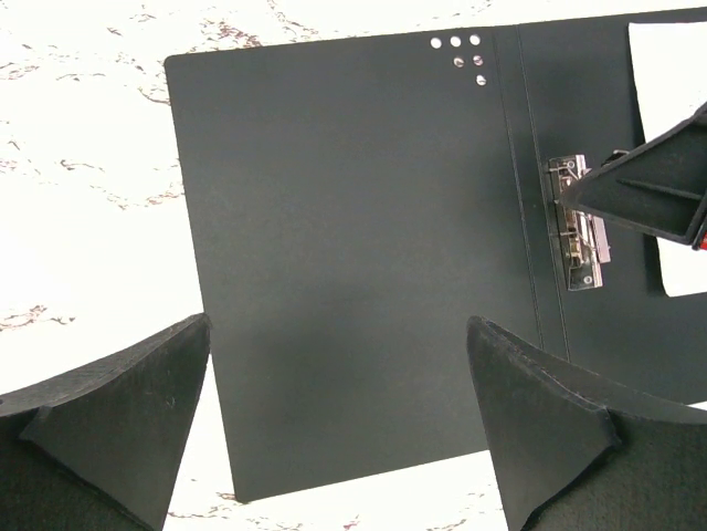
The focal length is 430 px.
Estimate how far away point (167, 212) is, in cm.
29.0
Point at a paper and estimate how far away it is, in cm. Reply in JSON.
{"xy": [668, 52], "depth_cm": 33.5}
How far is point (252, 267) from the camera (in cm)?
29.6
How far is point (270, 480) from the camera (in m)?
0.30
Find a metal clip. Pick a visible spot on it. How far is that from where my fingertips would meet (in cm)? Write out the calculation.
Where the fingertips would meet: pixel (337, 325), depth ~ 14.9 cm
Metal clip: pixel (580, 231), depth ~ 32.0 cm
Ahead = object depth - fingertip depth = 32.0 - 14.9 = 17.1 cm
Right of the fingertips ~ 17.3 cm
Down from the fingertips ~ -4.8 cm
Distance = sqrt(ahead**2 + right**2 + down**2) = sqrt(17.1**2 + 17.3**2 + (-4.8)**2) = 24.8 cm
